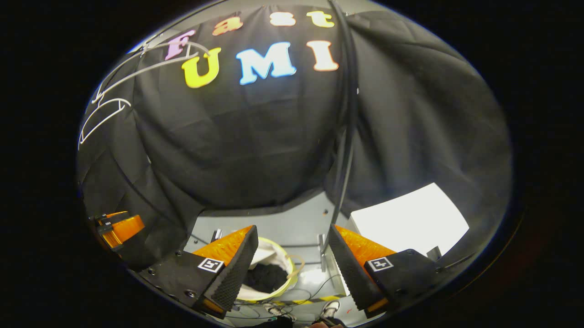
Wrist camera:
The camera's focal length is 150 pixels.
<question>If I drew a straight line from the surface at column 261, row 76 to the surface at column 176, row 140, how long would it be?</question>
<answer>Around 75.3cm</answer>
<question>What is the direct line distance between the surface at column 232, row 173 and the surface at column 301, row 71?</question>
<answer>Around 91.4cm</answer>
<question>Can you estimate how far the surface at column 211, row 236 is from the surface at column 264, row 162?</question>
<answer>Around 86.7cm</answer>
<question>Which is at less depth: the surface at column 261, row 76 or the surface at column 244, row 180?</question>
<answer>The surface at column 261, row 76</answer>
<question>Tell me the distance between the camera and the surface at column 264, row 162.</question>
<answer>Around 99.9cm</answer>
